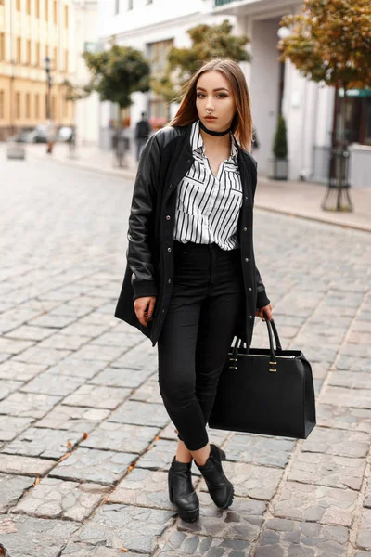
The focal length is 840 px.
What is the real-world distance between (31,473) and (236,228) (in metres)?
1.52

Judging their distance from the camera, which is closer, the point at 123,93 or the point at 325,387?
the point at 325,387

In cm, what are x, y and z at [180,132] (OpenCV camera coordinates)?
(-2, -57, 327)

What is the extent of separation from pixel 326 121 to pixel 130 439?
779 inches

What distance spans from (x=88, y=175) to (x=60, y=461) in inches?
855

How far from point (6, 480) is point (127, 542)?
808mm

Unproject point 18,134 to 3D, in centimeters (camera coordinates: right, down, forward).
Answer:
(-1170, -1008, 5878)

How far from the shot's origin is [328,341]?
6.40 m

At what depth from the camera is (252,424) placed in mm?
3402

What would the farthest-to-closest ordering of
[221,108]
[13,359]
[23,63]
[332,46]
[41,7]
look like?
[23,63] > [41,7] > [332,46] > [13,359] > [221,108]

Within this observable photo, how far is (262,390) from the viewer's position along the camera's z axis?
3.36m

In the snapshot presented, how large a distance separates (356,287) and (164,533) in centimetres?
561

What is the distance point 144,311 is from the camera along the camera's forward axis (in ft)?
10.5

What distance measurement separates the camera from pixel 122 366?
5660mm

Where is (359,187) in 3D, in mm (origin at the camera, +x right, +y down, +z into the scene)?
(4392, -2284, 21250)

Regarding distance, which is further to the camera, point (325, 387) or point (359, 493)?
point (325, 387)

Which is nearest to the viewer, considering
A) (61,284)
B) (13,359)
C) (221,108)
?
(221,108)

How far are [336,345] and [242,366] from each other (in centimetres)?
301

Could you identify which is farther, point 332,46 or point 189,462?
point 332,46

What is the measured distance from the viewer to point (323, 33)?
13461 mm

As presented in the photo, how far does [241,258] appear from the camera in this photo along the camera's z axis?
3.32 metres

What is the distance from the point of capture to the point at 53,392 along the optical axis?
16.6 ft

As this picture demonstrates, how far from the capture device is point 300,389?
3.32 meters
